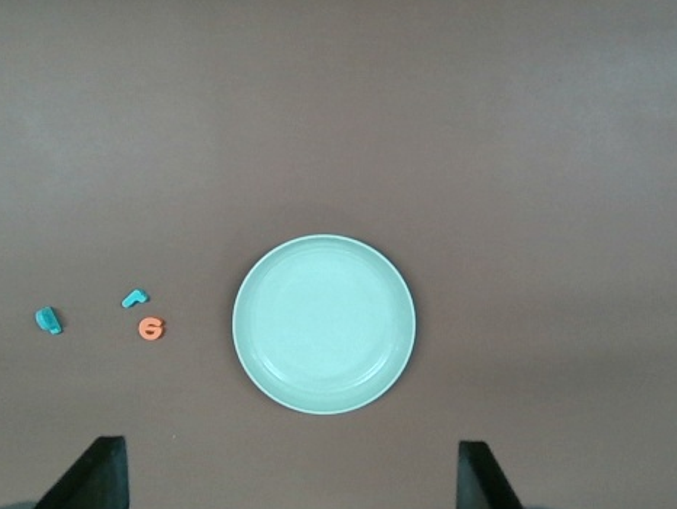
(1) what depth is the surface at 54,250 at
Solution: It's roughly 62.4 cm from the lens.
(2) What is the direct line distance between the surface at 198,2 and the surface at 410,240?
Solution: It comes to 34.5 cm.
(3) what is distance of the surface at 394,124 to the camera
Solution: Estimated at 61.1 cm.
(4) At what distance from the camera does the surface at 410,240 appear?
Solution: The depth is 62.5 cm.
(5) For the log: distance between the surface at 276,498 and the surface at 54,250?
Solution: 38.0 cm or so.
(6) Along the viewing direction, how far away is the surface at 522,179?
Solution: Roughly 61.8 cm from the viewpoint.
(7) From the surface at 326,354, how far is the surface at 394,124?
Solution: About 26.5 cm, straight-line.
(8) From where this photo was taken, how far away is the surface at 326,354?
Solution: Maybe 63.5 cm.
